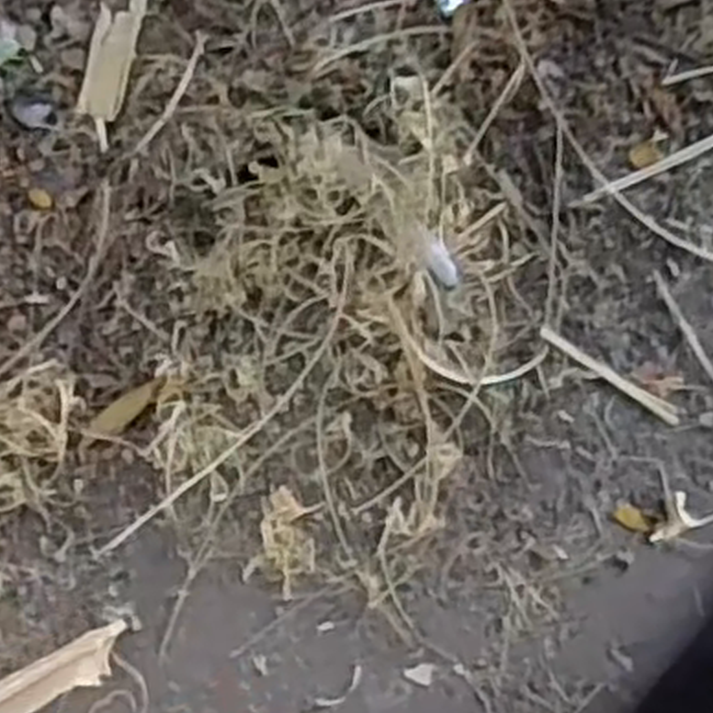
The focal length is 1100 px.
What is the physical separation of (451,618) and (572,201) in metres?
0.319

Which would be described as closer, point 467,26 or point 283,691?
point 283,691

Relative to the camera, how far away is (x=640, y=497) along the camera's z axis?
2.549ft

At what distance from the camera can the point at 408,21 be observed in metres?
0.832

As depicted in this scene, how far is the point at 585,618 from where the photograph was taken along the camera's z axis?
74.7 centimetres

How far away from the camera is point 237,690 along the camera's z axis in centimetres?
73.5

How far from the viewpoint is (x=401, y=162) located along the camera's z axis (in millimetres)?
761

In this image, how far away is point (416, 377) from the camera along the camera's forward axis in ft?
2.546

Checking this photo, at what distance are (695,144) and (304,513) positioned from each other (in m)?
0.416

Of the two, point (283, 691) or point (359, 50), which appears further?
point (359, 50)

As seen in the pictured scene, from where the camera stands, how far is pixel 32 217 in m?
0.769

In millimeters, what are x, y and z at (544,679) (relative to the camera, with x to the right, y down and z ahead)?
(128, 220, 736)

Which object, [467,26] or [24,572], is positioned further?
[467,26]

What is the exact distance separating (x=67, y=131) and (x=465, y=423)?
349 millimetres

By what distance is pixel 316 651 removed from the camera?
0.744 meters

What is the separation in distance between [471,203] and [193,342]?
0.227 meters

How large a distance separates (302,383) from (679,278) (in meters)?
0.296

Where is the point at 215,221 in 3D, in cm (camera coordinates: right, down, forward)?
(-9.9, -9.4, 77.7)

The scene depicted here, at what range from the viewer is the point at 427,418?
77.7 cm

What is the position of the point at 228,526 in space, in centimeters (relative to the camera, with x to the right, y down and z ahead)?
(-9.0, 12.0, 76.6)

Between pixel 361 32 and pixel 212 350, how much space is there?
0.259 m
